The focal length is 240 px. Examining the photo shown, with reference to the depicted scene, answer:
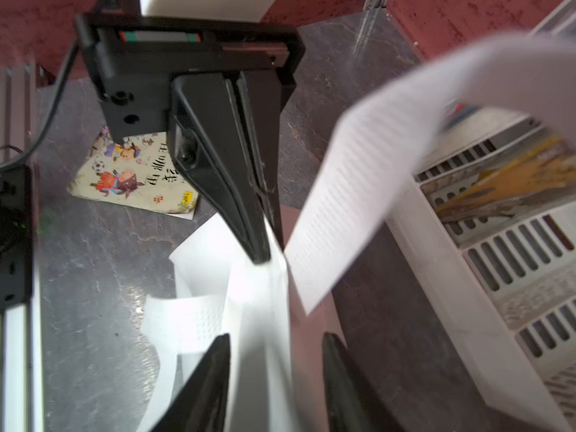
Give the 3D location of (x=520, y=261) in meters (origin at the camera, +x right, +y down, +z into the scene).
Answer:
(0.330, 0.060, 0.369)

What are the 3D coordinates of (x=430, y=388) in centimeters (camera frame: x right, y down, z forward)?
(17.0, 19.3, 30.8)

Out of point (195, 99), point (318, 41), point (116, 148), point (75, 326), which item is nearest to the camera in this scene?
point (195, 99)

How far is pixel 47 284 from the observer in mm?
299

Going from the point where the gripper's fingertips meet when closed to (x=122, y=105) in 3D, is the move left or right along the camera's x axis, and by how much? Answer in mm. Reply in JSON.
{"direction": "left", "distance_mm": 64}

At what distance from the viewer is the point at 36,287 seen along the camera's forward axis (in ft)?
0.972

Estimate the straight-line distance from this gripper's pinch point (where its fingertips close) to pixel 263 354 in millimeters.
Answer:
8

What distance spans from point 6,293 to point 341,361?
1.393ft

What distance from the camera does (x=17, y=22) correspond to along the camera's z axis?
361mm

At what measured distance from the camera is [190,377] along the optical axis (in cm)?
7.1

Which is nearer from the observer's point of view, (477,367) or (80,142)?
(477,367)

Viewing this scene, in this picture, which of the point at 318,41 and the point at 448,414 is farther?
the point at 318,41

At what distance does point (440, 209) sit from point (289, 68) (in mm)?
256

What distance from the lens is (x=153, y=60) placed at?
0.284 ft

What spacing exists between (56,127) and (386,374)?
0.597 m

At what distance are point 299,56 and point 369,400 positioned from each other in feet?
0.472

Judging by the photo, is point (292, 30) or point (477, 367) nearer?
point (292, 30)

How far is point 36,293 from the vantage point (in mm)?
294

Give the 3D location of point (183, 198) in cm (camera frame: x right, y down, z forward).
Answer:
(-15.4, -2.4, 34.6)

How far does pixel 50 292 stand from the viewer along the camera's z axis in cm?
29.6

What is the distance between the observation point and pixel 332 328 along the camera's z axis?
0.133m

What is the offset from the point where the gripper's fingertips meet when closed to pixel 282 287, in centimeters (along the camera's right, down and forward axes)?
(0.3, -2.0, 1.1)

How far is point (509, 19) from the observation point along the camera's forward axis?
38.3cm

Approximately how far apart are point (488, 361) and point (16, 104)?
2.505ft

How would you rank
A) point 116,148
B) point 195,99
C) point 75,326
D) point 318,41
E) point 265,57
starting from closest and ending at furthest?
point 195,99
point 265,57
point 75,326
point 116,148
point 318,41

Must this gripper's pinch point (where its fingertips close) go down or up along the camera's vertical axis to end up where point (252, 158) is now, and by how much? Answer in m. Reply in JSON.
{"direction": "up", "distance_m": 0.073}
